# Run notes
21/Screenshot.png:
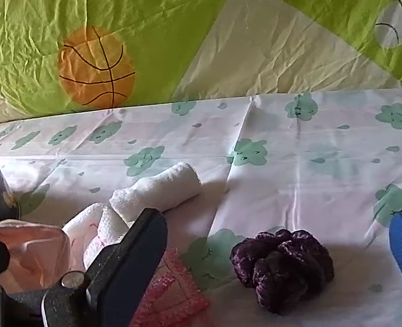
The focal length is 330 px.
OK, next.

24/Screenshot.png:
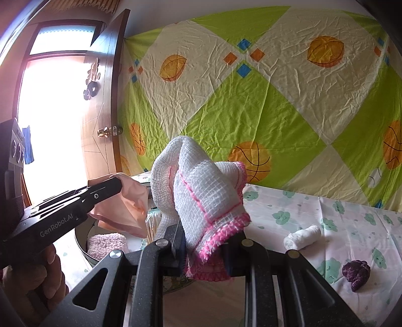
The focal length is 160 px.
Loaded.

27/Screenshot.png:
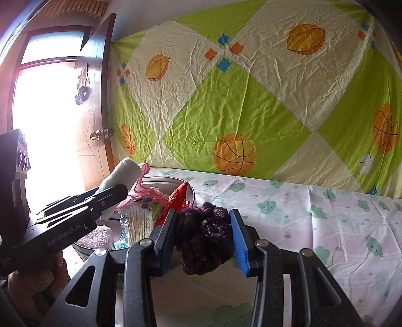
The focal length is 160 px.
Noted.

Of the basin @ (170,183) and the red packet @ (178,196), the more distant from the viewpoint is the basin.
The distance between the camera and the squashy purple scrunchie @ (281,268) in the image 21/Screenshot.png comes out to 169 mm.
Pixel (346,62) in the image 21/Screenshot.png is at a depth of 406 mm.
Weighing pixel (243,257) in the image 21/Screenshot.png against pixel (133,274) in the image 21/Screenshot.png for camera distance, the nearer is pixel (133,274) in the image 21/Screenshot.png.
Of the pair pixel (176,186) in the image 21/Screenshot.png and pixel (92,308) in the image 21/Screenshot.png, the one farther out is pixel (176,186) in the image 21/Screenshot.png.
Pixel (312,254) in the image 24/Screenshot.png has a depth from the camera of 190 mm.
